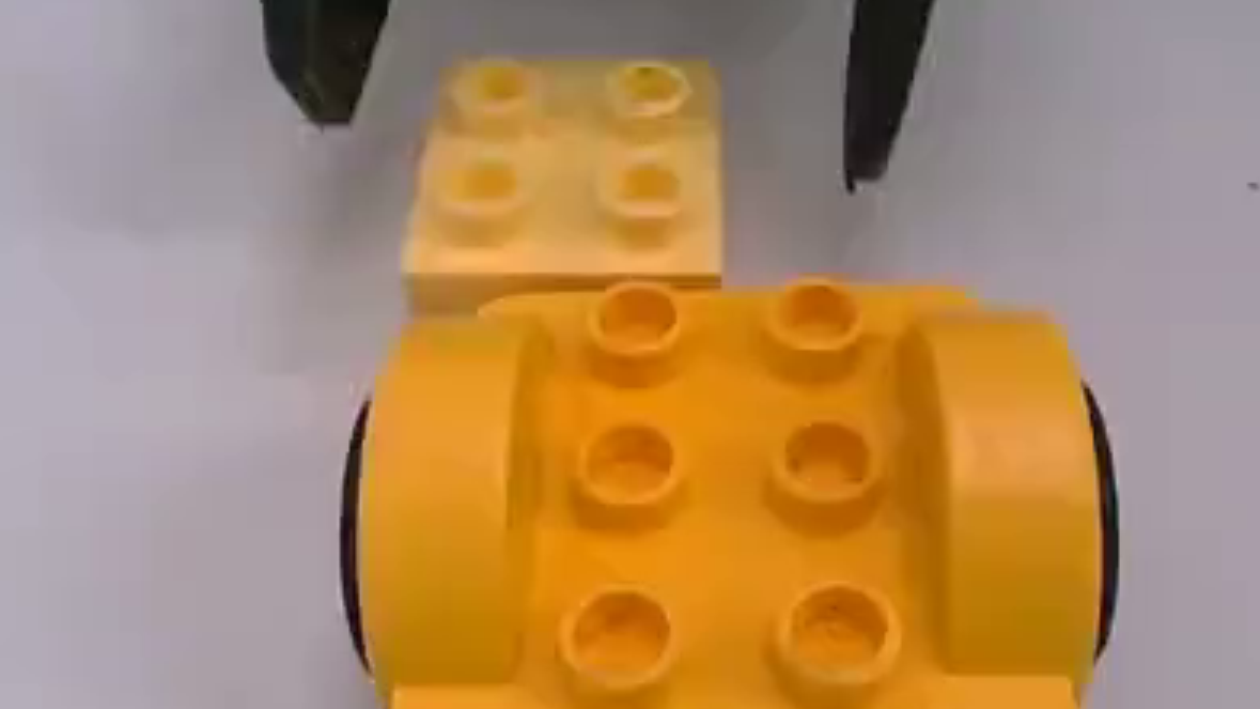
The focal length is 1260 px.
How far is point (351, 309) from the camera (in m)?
0.146
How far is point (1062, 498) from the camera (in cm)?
9.3
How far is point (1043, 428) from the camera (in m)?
0.095
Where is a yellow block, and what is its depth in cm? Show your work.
Position in the image: (569, 171)
Edge pixels: (418, 187), (719, 187)
Span in pixels = 719 - 418 = 301 px
Real span ≈ 3.1 cm
Depth = focal length × real span / span in pixels = 1260 × 3.1 / 301 = 13.0 cm
